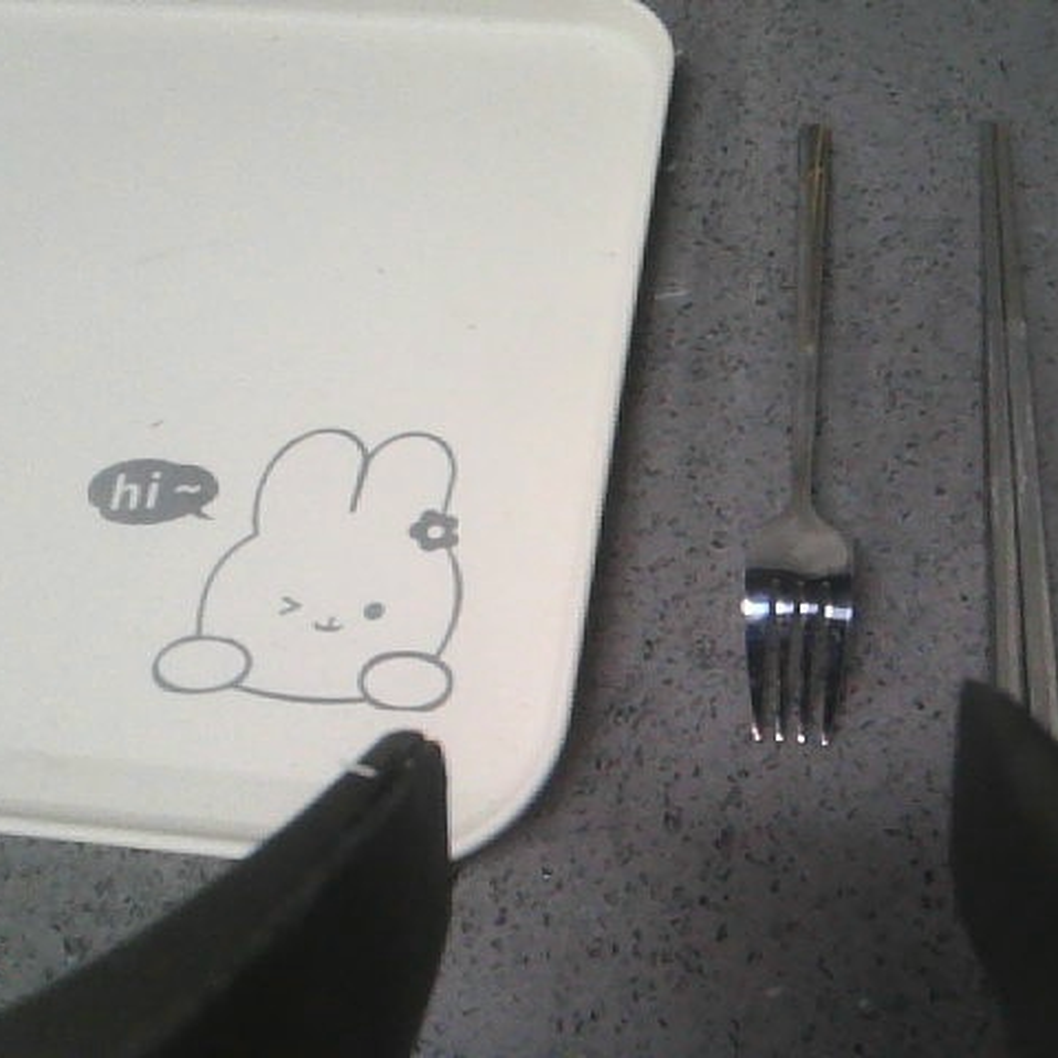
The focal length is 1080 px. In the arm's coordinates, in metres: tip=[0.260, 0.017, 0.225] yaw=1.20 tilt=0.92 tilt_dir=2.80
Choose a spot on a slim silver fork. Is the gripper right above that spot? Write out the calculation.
Slim silver fork: at (803, 598)
Where the gripper would land: (732, 974)
Offset right in the image ≈ 0.018 m
Offset up in the image ≈ 0.076 m
Image right, in the arm's axes = (cos(yaw), sin(yaw)) = (cos(1.20), sin(1.20)) = (0.362, 0.932)
Image up, in the arm's axes = (-sin(yaw), cos(yaw)) = (-0.932, 0.362)
Move = offset right × image right + offset up × image up = 0.018 × (0.362, 0.932) + 0.076 × (-0.932, 0.362) = (-0.064, 0.044) m
New position = tip + move = (0.260, 0.017) + (-0.064, 0.044) = (0.196, 0.061) m
Distance to move = √((-0.064)² + 0.044²) = 0.078 m
Lined up (within 0.02 m)? 0.078 ≥ 0.02, so no
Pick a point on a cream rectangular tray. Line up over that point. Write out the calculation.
Cream rectangular tray: at (320, 265)
Where the gripper would land: (732, 974)
Offset right in the image ≈ -0.108 m
Offset up in the image ≈ 0.181 m
Image right, in the arm's axes = (cos(yaw), sin(yaw)) = (cos(1.20), sin(1.20)) = (0.362, 0.932)
Image up, in the arm's axes = (-sin(yaw), cos(yaw)) = (-0.932, 0.362)
Move = offset right × image right + offset up × image up = -0.108 × (0.362, 0.932) + 0.181 × (-0.932, 0.362) = (-0.208, -0.035) m
New position = tip + move = (0.260, 0.017) + (-0.208, -0.035) = (0.052, -0.018) m
Distance to move = √((-0.208)² + (-0.035)²) = 0.211 m
Lined up before the move (within 0.02 m)? 0.211 ≥ 0.02, so no
